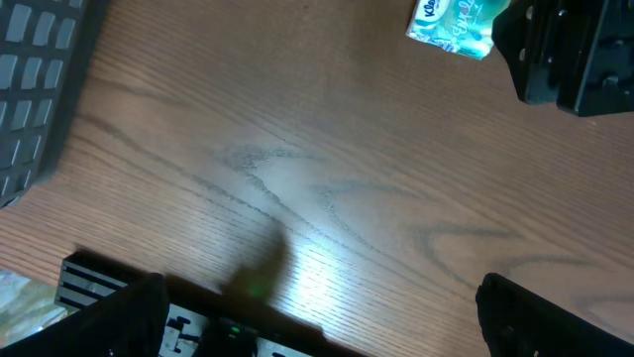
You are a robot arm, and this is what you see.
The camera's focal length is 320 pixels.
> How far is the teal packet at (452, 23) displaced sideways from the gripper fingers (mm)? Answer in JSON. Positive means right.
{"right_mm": 112}
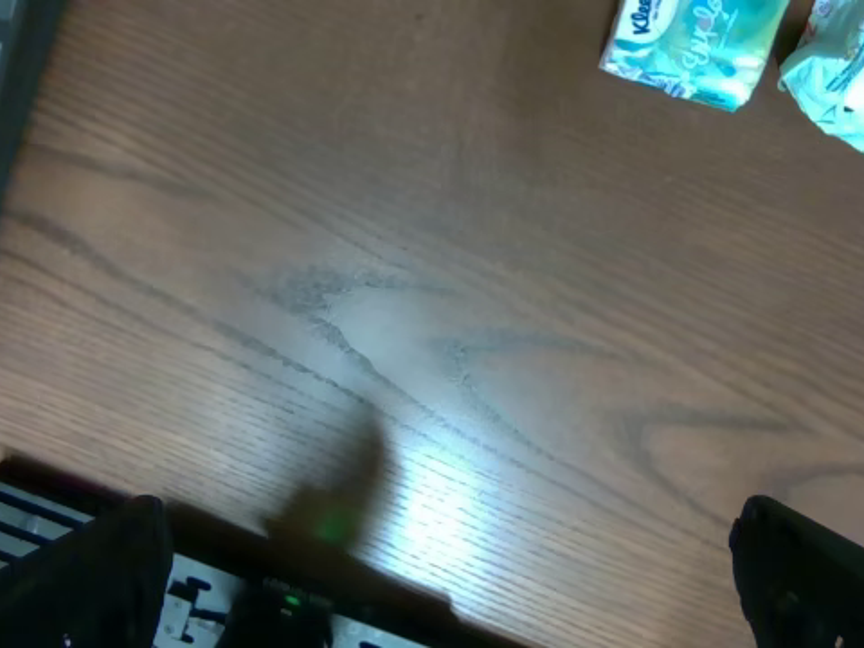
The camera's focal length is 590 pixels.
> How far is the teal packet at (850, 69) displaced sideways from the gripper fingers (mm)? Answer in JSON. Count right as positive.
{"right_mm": 182}
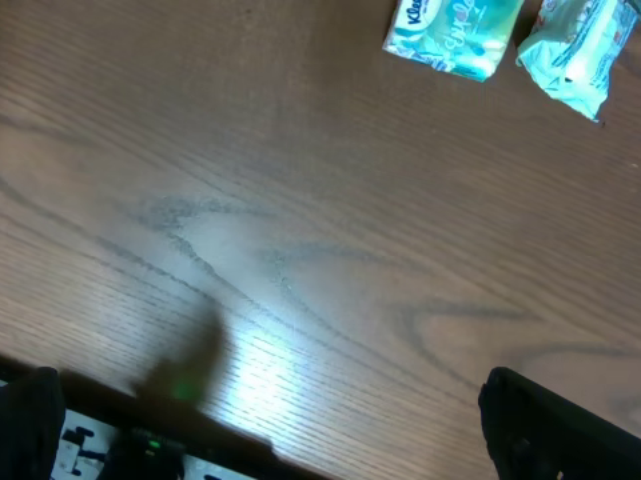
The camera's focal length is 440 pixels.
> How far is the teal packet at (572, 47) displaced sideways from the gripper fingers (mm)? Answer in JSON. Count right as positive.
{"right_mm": 183}
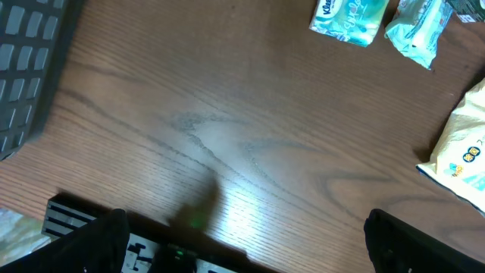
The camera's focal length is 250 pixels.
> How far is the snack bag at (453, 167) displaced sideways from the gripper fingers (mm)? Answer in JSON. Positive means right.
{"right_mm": 269}
